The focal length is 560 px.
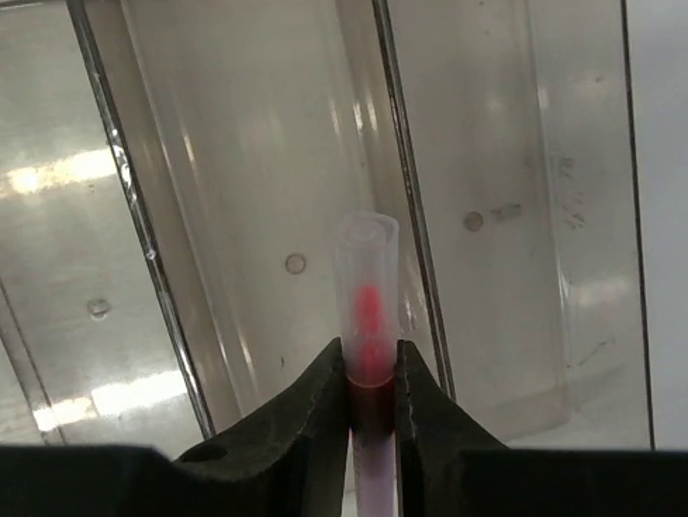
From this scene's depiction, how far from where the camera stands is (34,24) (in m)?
0.201

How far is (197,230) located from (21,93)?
0.075 m

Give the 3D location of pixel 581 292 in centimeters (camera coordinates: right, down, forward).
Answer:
(11.3, 1.6, 25.4)

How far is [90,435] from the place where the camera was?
9.17 inches

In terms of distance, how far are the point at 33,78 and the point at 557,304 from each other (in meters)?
0.231

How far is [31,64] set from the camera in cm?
20.4

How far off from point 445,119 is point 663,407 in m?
0.193

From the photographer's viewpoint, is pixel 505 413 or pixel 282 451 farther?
pixel 505 413

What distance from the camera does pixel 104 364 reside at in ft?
0.748

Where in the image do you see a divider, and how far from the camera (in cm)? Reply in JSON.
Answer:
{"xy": [404, 159], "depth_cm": 17.2}

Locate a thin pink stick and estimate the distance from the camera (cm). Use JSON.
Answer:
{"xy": [369, 300], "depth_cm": 10.9}

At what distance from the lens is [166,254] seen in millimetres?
223

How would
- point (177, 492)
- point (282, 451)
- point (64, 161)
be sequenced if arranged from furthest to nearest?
point (64, 161), point (282, 451), point (177, 492)

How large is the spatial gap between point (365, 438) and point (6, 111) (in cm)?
17.1

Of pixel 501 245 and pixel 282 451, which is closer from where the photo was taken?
pixel 282 451

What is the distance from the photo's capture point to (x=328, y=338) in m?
0.240

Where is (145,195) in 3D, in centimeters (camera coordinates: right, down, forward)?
(-7.4, -2.4, 21.6)

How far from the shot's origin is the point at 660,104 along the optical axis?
24.2 centimetres

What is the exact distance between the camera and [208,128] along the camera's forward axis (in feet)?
0.709
